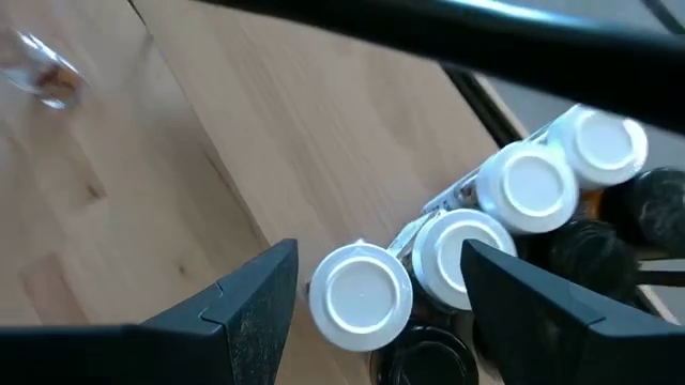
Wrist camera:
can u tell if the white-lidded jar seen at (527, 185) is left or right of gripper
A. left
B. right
B
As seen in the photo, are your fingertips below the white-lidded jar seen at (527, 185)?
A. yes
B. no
A
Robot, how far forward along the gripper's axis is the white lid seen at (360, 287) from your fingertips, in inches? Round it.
1 in.
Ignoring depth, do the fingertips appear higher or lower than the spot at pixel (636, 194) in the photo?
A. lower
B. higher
A
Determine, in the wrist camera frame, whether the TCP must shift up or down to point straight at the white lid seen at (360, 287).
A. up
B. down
B
